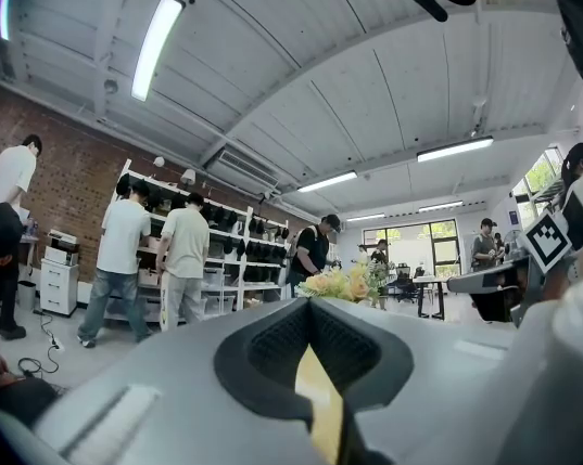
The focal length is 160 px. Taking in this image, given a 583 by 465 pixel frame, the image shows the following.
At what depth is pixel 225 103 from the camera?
1.78m

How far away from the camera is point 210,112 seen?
1914mm

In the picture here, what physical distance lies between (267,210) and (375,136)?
2962 mm

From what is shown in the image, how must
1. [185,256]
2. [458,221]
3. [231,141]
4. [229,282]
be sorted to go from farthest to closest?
[458,221]
[229,282]
[231,141]
[185,256]

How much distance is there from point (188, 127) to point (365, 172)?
3.24 meters

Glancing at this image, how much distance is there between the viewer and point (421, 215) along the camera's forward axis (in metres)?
4.56

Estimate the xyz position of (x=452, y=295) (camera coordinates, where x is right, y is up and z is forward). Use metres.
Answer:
(5.049, -2.176, 3.684)

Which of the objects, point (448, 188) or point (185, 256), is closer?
point (185, 256)

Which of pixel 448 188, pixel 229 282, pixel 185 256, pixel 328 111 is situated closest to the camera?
pixel 185 256

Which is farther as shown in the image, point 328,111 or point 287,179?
point 287,179

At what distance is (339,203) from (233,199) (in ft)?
10.14

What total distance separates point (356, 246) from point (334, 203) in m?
1.78

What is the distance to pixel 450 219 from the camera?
407.0cm

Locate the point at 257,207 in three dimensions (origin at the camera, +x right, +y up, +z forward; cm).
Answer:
(-81.6, 59.5, 389.8)

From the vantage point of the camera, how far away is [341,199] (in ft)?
15.13

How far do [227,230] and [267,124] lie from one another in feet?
6.03

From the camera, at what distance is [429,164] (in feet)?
8.06

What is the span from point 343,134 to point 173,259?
2.78m

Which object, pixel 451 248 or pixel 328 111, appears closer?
pixel 328 111

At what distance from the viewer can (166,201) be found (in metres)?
2.02

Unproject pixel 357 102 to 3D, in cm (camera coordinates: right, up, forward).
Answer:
(80.9, 165.5, 159.7)

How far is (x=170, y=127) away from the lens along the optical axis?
83.13 inches

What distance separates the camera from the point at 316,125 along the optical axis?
6.846 ft
